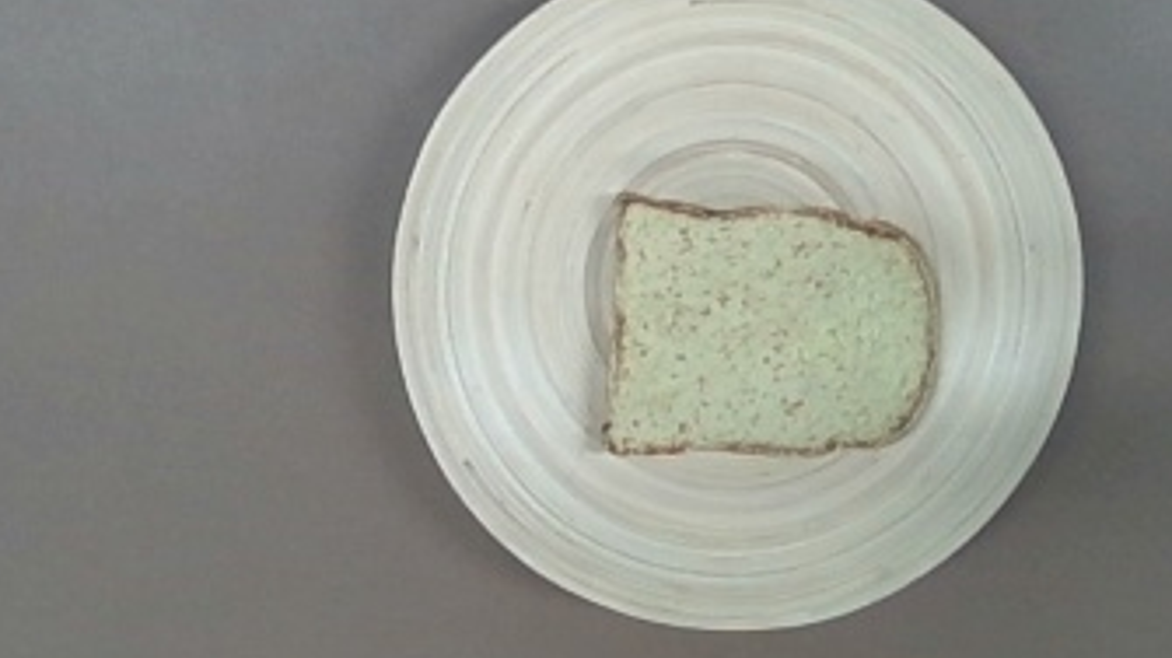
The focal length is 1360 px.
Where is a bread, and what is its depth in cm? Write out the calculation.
Location: (774, 327)
Edge pixels: (615, 323), (936, 338)
Apparent size = √((936 - 615)² + (338 - 323)²) = 321 px
True size ≈ 14.3 cm
Distance = focal length × true size / apparent size = 1360 × 14.3 / 321 = 60.6 cm
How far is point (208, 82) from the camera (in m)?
0.629
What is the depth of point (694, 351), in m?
0.609
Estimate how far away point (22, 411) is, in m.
0.644
